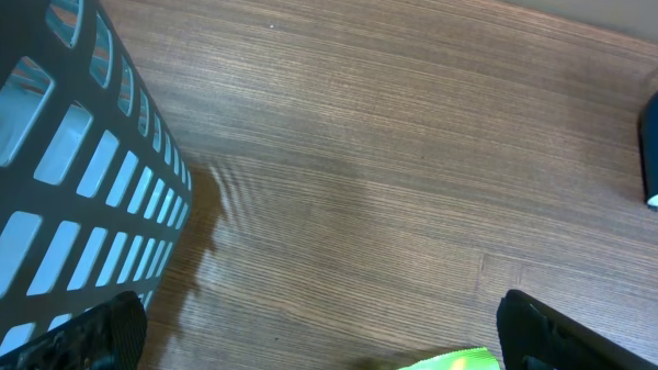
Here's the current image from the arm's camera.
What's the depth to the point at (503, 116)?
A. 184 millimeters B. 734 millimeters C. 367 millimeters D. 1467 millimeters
C. 367 millimeters
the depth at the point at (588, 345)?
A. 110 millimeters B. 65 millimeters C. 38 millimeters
B. 65 millimeters
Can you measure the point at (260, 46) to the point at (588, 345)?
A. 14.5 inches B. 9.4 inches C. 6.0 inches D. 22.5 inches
A. 14.5 inches
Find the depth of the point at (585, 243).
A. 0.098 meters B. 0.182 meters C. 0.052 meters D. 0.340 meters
D. 0.340 meters
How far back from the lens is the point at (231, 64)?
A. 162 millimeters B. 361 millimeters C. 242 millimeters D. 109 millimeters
B. 361 millimeters
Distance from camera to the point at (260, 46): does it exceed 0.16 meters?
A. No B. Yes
B. Yes
